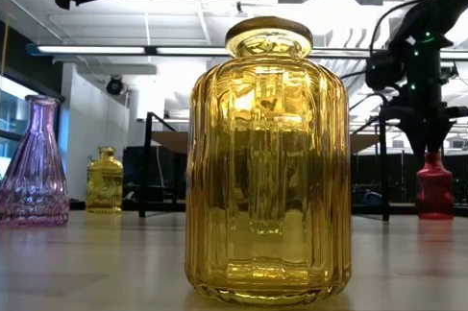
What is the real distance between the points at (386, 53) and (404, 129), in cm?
16.4
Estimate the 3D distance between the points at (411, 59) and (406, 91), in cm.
5.9
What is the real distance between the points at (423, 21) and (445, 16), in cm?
3.4
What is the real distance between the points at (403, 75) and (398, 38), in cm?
7.1
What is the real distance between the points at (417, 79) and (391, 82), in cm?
6.1
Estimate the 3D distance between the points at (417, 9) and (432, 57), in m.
0.091
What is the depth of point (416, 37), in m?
0.574
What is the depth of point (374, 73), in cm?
63.1
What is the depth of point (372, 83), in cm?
64.6
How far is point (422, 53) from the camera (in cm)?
56.0
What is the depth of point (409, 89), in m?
0.584
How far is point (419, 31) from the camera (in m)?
0.563
